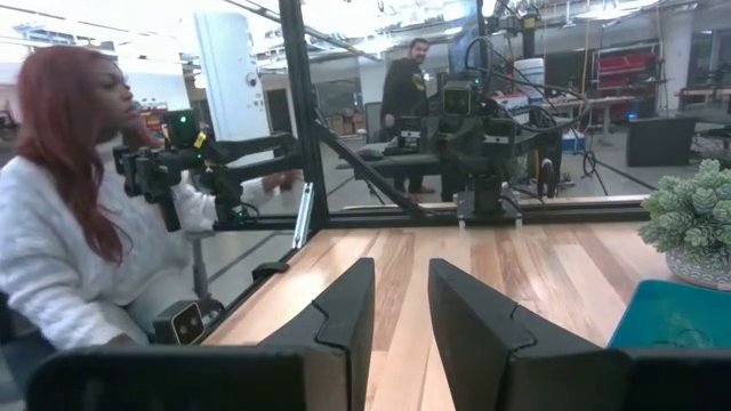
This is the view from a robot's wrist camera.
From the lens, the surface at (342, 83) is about 4191 millimetres away.
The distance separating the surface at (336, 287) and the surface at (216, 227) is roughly 875 millimetres.
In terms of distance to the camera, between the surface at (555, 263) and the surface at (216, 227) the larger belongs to the surface at (216, 227).
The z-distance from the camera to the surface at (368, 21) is 4014 millimetres.
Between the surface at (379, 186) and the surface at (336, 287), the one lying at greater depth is the surface at (379, 186).
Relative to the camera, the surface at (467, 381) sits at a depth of 77 millimetres.
